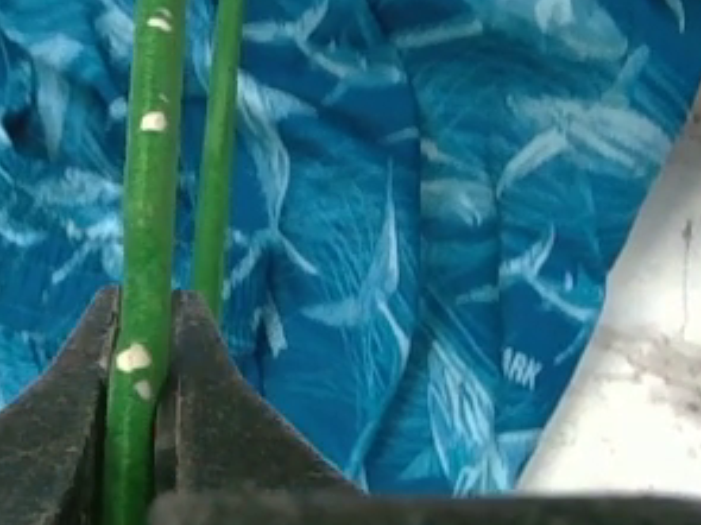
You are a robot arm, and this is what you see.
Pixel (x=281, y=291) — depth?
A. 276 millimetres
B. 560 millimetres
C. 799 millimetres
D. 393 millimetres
D
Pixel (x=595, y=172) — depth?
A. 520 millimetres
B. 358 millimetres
B
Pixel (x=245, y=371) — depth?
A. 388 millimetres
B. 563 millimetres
A
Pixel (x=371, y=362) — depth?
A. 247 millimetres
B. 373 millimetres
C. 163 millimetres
B
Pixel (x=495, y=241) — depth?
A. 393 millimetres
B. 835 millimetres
A
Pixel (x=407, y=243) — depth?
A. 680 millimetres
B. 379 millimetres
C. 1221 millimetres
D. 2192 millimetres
B
